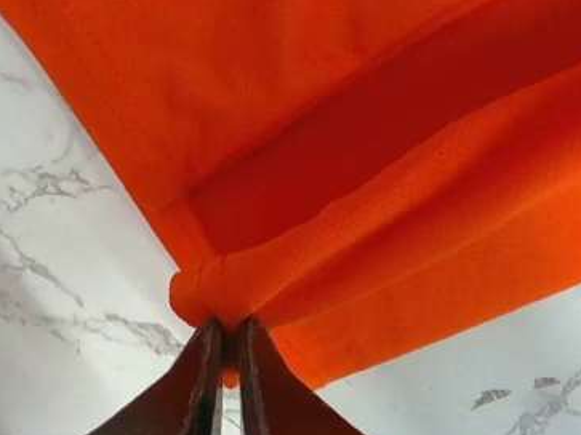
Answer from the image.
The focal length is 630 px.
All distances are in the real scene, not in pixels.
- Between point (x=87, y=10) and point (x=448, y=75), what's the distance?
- approx. 0.103 meters
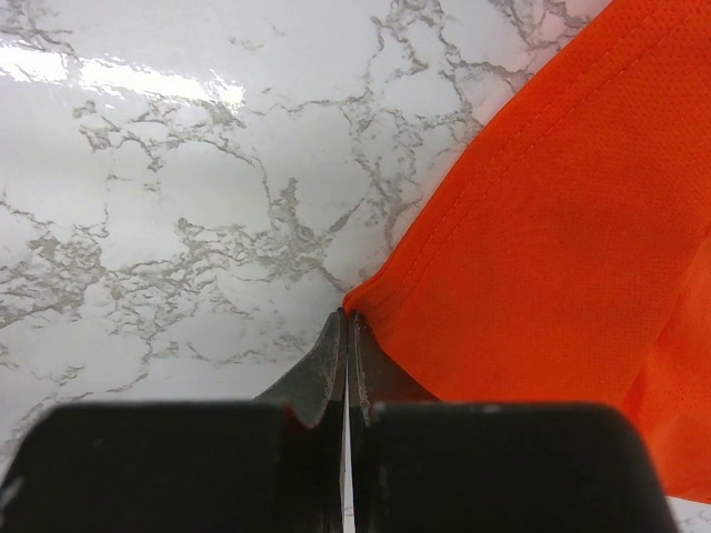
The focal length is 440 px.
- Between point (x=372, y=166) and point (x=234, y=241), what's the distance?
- approx. 0.048 meters
